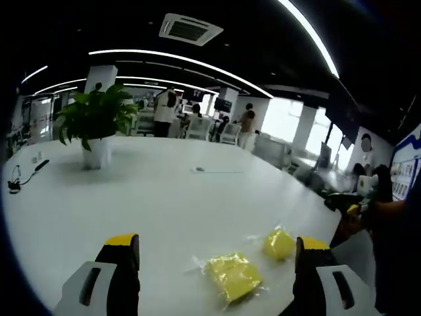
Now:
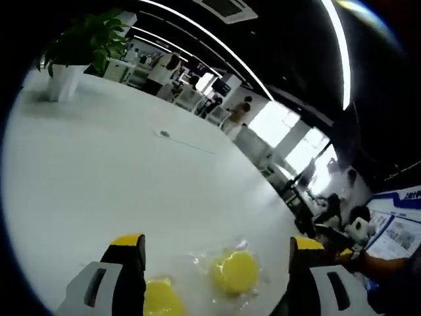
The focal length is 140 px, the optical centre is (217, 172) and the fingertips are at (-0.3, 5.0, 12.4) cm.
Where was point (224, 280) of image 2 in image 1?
[273, 251]
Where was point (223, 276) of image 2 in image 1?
[272, 249]
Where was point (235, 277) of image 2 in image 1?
[280, 246]
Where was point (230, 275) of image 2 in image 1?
[277, 247]
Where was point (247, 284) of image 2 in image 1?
[288, 251]
